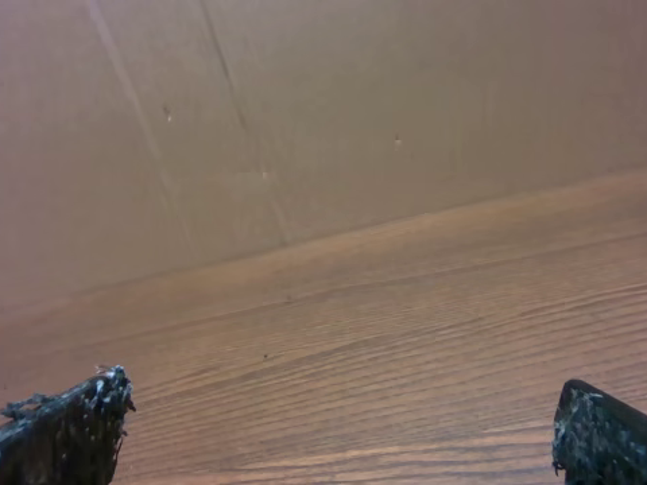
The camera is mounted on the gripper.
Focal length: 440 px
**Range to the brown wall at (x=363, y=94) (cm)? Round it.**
57 cm.

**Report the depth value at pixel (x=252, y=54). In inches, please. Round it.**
22 in.

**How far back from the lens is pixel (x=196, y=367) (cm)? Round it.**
45 cm.

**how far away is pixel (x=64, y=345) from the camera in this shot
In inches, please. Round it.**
23 in.

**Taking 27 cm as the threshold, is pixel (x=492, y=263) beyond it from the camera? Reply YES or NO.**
YES.

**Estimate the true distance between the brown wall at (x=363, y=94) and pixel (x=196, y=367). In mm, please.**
384 mm.

